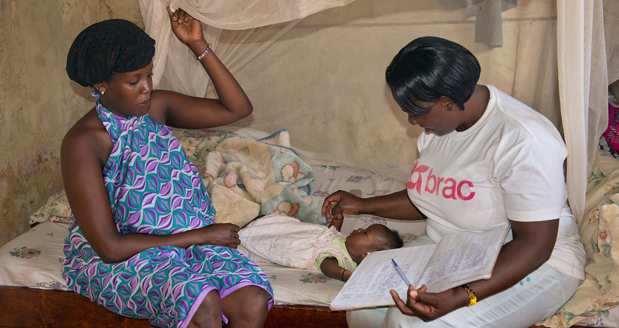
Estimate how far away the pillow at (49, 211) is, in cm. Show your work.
Edges: (29, 219), (72, 219)
Real size ≈ 21.2 cm
Size in the image = 72 - 29 = 43 px
Focal length ≈ 480 px
Depth = focal length · real size / size in the image = 480 · 21.2 / 43 = 236.7 cm
